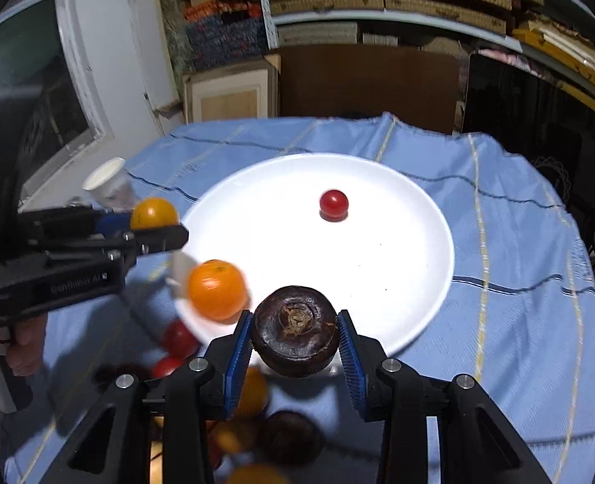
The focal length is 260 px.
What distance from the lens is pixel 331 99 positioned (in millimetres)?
1060

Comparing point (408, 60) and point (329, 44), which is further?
point (329, 44)

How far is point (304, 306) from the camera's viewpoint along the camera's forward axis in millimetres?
116

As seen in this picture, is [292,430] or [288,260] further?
[288,260]

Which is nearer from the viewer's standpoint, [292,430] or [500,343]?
[292,430]

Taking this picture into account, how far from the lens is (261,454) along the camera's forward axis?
0.118 m

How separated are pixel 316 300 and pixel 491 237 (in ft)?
0.793

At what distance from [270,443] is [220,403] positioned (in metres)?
0.095

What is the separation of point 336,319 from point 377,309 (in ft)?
0.291

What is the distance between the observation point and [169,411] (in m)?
0.050

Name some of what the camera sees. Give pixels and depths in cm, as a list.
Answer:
- orange [217,289]: 17.0 cm
- dark brown mangosteen [295,331]: 10.9 cm

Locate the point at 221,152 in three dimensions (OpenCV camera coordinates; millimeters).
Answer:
(-140, -165, 436)

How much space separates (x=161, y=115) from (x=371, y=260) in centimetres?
156.2

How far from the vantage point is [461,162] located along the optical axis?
1.032ft

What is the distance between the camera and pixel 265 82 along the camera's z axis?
1069 mm

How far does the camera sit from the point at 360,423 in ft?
0.443

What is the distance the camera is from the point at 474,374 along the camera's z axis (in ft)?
0.452

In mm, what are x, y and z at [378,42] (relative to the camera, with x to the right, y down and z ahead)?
(356, -887, 829)
